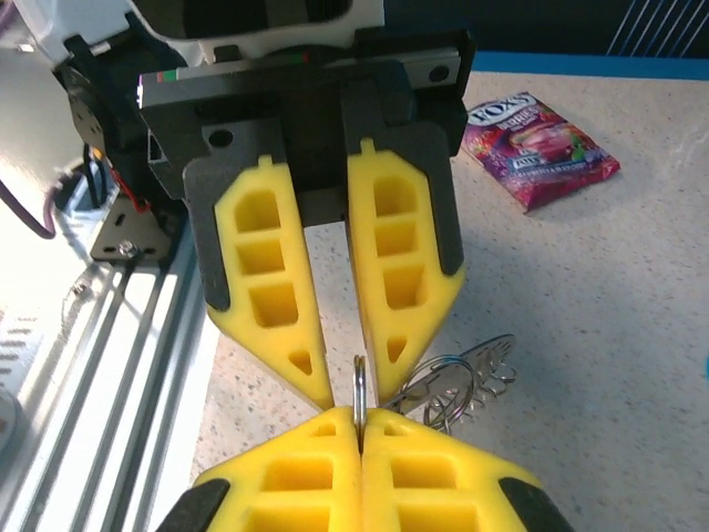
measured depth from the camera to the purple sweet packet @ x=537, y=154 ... 0.436 m.
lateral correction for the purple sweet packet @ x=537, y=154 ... Right 0.180 m.
